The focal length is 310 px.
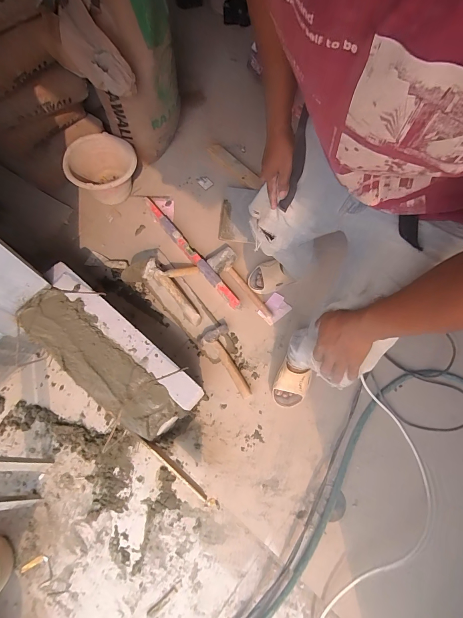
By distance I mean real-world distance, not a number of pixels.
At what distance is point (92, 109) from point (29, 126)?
32.7 centimetres

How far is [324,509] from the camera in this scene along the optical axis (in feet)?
3.04

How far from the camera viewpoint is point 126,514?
92.4 centimetres

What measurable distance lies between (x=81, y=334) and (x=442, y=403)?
1.18 m

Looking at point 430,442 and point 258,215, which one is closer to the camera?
point 258,215

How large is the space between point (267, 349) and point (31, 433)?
0.81 metres

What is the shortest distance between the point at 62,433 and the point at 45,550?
0.31m

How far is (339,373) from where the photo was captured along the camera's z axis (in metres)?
0.57

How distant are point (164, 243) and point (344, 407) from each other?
88.6cm

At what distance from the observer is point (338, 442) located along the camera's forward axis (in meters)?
1.00

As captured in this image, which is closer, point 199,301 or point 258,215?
point 258,215

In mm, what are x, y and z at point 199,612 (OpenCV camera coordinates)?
(-88, 836, 853)

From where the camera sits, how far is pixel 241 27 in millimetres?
1611

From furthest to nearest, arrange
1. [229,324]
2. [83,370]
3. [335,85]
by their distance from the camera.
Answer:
[229,324], [83,370], [335,85]

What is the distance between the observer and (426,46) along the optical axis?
0.553 ft

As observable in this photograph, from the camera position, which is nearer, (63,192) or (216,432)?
(216,432)

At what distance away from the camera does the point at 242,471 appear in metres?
0.96

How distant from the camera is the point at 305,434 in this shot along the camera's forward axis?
3.298 feet

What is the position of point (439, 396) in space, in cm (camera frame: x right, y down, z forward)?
(70.8, 30.0, 105.7)

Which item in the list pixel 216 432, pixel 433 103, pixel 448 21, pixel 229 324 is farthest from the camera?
pixel 229 324

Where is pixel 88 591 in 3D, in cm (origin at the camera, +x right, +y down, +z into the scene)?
(-39.4, 77.7, 85.3)

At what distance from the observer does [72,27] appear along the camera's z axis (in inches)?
34.40

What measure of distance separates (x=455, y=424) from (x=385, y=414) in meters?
0.24
